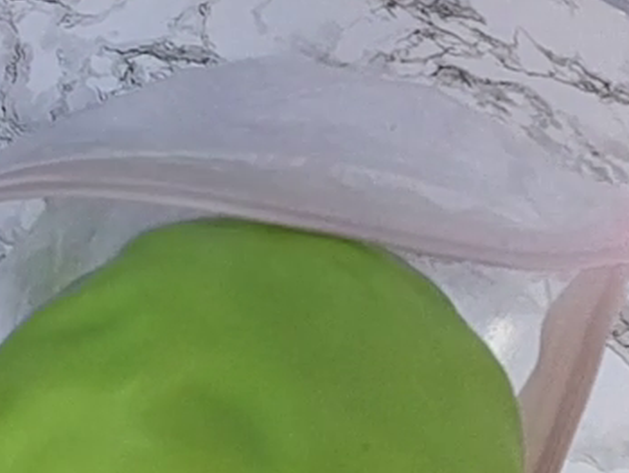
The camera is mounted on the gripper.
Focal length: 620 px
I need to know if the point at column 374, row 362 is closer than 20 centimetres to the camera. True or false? true
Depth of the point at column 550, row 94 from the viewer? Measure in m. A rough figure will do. 0.38 metres
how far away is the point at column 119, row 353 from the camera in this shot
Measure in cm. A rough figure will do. 7 centimetres
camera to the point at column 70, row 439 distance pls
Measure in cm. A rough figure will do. 6 centimetres
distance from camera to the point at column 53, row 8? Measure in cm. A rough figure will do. 47 centimetres
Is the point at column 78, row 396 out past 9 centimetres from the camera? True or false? false
